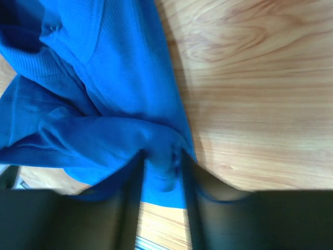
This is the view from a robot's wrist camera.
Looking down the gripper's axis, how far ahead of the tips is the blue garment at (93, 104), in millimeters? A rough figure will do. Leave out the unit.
36
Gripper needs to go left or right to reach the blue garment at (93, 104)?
left
